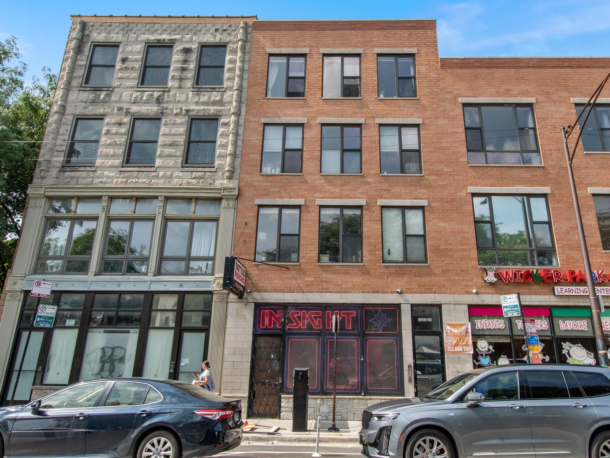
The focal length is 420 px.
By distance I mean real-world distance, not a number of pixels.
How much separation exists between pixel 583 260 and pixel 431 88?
8953 mm

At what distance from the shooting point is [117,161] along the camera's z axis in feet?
57.3

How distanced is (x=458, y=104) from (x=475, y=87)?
1.13 metres

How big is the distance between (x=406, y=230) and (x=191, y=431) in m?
10.8

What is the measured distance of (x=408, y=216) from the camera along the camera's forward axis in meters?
16.0

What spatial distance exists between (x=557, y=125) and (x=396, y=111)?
651cm

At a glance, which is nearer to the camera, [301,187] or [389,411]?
[389,411]

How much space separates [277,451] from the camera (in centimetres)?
957

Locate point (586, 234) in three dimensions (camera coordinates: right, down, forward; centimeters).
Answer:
(1055, 21, 1501)

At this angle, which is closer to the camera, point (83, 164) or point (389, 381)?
point (389, 381)

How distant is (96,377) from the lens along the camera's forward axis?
49.6 feet

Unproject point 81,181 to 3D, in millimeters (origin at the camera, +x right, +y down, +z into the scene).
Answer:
(-8765, -1881, 17263)

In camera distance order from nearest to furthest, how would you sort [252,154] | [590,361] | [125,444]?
1. [125,444]
2. [590,361]
3. [252,154]

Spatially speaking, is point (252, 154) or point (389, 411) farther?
point (252, 154)

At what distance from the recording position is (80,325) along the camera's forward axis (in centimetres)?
1559

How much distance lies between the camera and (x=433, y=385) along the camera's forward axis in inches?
547

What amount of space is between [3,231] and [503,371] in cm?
1869

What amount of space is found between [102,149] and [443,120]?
13944 mm

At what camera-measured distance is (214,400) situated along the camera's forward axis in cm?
785

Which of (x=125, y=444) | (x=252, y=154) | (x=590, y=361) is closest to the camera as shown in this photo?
(x=125, y=444)

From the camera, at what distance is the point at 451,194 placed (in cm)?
1592

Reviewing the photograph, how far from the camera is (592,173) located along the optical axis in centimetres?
1564

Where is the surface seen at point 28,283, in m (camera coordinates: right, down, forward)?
(-9.99, 1.97, 16.09)
